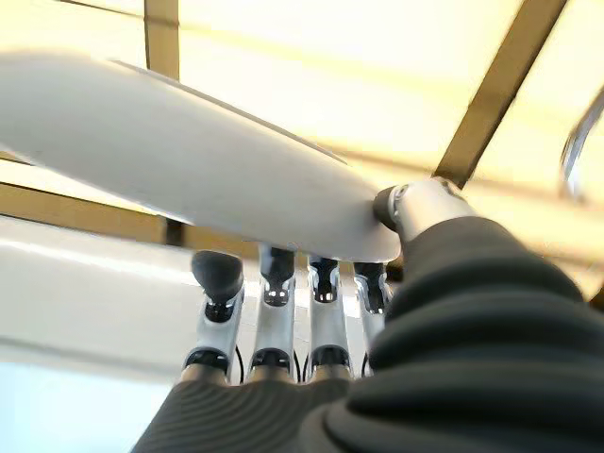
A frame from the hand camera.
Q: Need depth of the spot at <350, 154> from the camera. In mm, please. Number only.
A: 570
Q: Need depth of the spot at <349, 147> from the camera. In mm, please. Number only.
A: 564
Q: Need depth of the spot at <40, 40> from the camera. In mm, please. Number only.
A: 480
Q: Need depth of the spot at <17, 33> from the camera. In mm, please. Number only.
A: 478
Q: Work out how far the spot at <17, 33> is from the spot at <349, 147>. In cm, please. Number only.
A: 60.0
